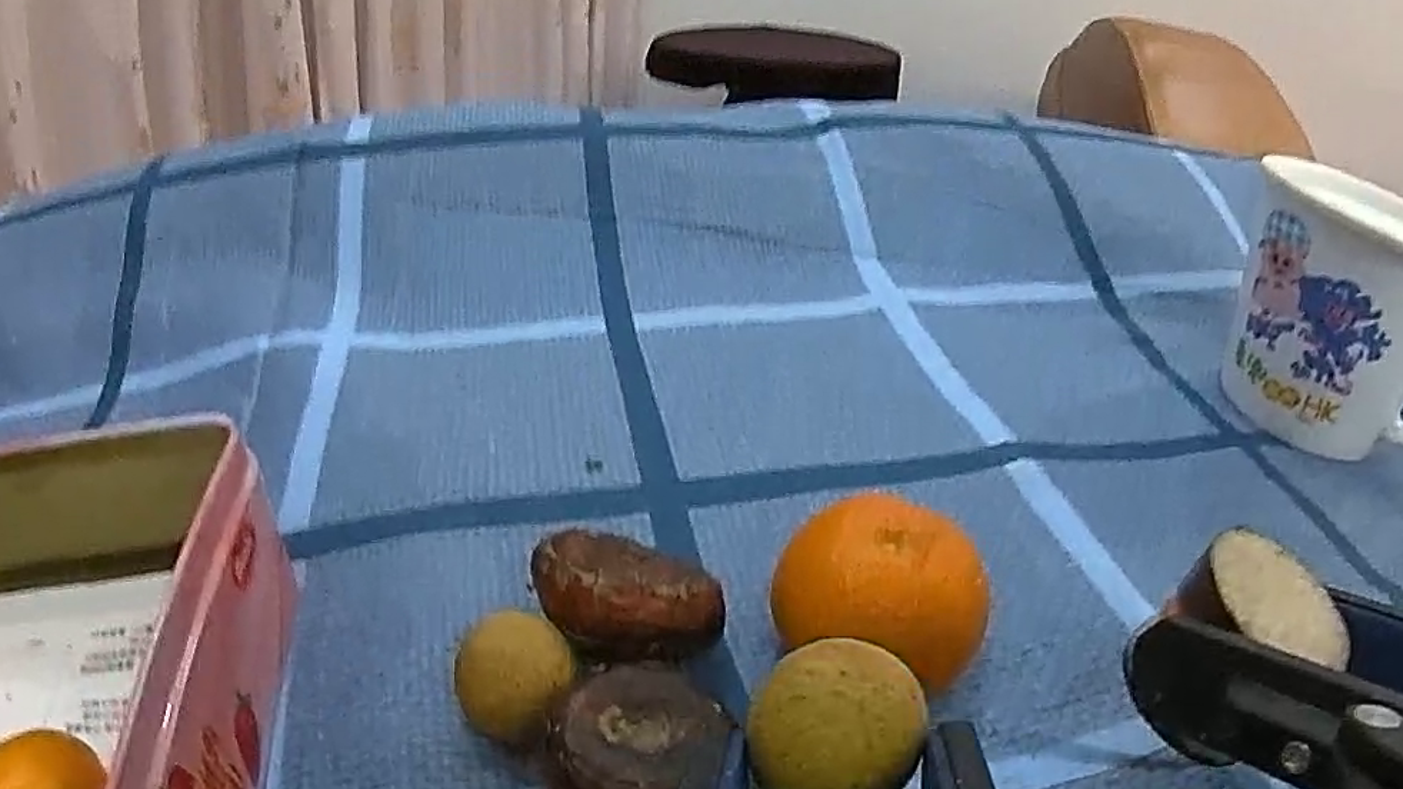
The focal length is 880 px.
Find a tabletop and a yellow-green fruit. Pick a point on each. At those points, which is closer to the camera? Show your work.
Tabletop: pixel (759, 310), depth ~ 32.0 cm
Yellow-green fruit: pixel (836, 728), depth ~ 11.2 cm
Comparison: 11.2 < 32.0
Closer to the camera: yellow-green fruit
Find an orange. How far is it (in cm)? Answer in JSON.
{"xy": [879, 585], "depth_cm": 17.3}
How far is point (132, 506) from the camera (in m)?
0.17
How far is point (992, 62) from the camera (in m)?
2.18
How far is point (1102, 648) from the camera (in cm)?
20.3
